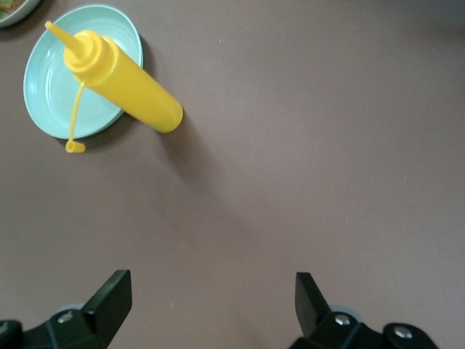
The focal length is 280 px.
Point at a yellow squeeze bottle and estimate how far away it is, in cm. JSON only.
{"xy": [100, 65], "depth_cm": 22.8}
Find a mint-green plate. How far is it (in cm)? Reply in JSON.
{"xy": [51, 86], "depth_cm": 42.0}
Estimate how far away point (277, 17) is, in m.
0.350
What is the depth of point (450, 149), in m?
0.279
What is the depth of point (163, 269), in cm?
33.6
